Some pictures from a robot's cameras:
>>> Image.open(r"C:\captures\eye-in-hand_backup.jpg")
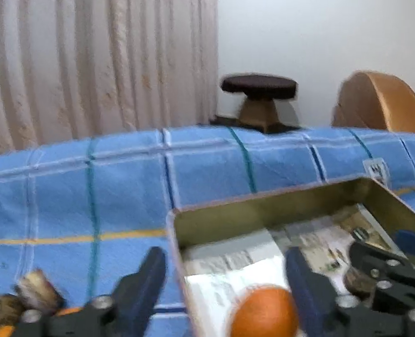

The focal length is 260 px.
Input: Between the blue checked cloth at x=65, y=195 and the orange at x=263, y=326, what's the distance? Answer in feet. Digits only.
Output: 0.7
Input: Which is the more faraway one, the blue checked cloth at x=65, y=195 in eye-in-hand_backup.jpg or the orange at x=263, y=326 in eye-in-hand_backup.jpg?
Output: blue checked cloth
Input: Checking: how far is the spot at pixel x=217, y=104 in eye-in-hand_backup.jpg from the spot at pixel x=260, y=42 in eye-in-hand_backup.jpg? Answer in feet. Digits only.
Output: 2.5
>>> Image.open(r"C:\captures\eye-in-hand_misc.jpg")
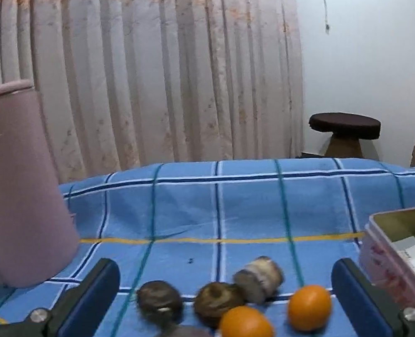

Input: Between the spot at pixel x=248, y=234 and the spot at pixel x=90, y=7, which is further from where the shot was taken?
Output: spot at pixel x=90, y=7
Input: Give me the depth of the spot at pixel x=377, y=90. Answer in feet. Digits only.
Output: 6.2
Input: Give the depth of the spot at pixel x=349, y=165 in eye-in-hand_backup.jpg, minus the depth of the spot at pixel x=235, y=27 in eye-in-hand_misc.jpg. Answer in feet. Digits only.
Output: -3.9
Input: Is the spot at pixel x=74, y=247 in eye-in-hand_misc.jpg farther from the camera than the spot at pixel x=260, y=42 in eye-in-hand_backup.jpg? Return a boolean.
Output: false
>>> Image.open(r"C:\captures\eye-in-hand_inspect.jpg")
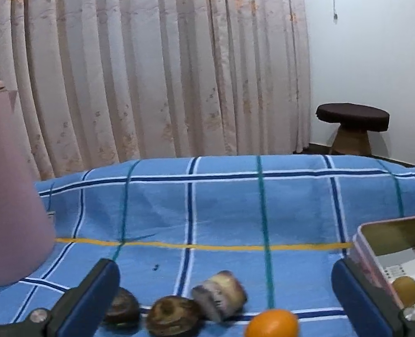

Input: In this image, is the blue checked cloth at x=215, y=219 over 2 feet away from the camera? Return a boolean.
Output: false
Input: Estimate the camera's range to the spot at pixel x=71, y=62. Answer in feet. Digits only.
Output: 2.6
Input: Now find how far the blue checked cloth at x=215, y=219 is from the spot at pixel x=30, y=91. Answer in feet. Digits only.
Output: 2.6
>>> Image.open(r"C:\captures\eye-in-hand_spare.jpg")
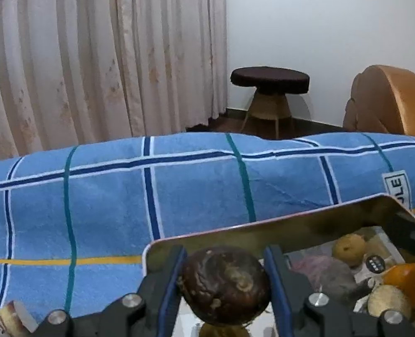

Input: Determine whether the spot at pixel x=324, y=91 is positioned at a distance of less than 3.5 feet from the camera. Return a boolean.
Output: false
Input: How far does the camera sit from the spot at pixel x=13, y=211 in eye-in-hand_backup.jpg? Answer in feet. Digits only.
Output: 0.7
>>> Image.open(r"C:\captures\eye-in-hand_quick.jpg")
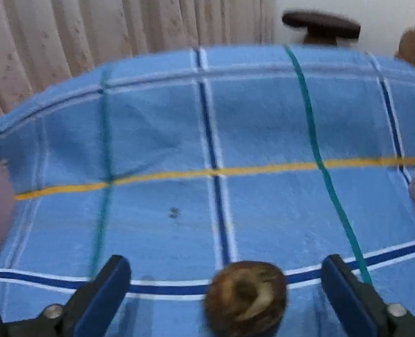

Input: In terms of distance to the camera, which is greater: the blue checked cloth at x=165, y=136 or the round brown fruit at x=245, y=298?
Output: blue checked cloth
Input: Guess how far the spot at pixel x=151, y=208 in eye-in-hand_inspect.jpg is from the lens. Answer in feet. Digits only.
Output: 0.9
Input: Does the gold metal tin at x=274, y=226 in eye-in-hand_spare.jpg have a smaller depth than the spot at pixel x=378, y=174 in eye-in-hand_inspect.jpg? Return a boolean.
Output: true
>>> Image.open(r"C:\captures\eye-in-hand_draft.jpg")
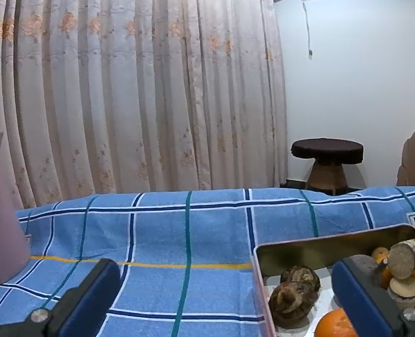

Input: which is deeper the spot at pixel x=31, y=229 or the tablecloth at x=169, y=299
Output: spot at pixel x=31, y=229
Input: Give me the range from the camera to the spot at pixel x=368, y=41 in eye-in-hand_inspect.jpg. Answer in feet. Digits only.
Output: 5.8
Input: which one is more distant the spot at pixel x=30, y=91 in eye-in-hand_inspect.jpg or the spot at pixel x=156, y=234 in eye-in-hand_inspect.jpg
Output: spot at pixel x=30, y=91 in eye-in-hand_inspect.jpg
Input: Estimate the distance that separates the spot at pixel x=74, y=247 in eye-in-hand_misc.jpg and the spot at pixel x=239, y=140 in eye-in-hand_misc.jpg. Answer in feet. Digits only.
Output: 4.7
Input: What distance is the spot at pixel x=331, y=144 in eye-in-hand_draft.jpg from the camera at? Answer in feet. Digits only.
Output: 6.3
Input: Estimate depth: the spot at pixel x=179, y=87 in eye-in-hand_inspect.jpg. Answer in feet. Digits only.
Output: 3.9
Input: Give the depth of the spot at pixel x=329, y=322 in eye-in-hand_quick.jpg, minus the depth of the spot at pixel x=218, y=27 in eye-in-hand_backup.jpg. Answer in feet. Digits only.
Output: -6.8
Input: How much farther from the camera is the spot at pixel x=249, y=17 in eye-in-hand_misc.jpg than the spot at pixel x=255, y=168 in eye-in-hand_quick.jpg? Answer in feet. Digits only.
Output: 4.5
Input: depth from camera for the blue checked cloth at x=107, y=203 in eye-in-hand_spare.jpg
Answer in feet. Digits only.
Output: 0.7
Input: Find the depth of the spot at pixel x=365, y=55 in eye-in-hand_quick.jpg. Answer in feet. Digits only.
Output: 0.6
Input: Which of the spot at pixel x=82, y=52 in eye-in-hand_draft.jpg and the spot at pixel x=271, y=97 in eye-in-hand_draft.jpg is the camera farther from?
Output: spot at pixel x=271, y=97 in eye-in-hand_draft.jpg
